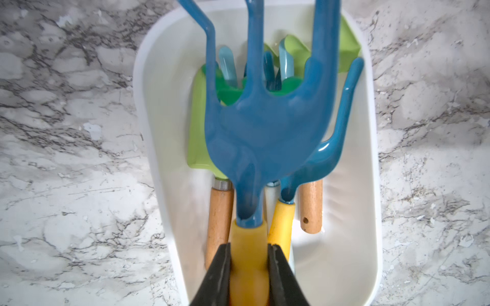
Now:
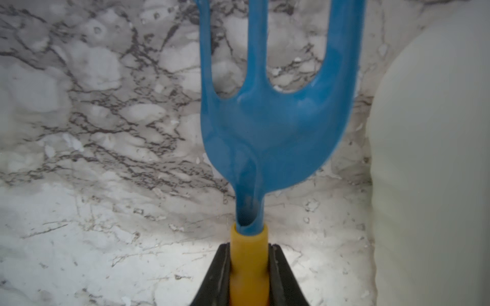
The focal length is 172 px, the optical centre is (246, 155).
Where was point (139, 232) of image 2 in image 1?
[29, 179]
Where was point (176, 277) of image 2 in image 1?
[61, 213]
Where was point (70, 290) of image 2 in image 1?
out of view
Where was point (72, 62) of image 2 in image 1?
out of view
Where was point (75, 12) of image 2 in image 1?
out of view
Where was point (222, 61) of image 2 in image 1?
[91, 68]
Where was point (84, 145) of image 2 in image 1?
out of view
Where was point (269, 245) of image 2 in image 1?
on the gripper
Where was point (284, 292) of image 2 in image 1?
on the gripper
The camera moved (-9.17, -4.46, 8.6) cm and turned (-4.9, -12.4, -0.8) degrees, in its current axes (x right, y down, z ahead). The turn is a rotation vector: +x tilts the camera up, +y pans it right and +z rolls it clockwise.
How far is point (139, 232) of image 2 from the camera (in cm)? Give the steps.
Match in image 1: (29, 179)
Lens distortion: small
Without the rotation = (29, 179) rotated by (4.9, 12.4, 0.8) degrees = (107, 159)
Disparity in y = 159 − 232 = -73 px
Pixels from centre = 159 − 155 = 4 px
Depth = (focal length × move down − pixels from centre × move ahead) / disparity = (172 × (-4.46) − 4 × 8.6) / (-73) = (-767.12 − 34.4) / (-73) = -801.52 / (-73) = 11.0 cm
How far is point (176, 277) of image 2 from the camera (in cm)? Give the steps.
Match in image 1: (61, 213)
Lens distortion: small, but non-square pixels can throw off triangulation
Depth ≈ 11.8 cm
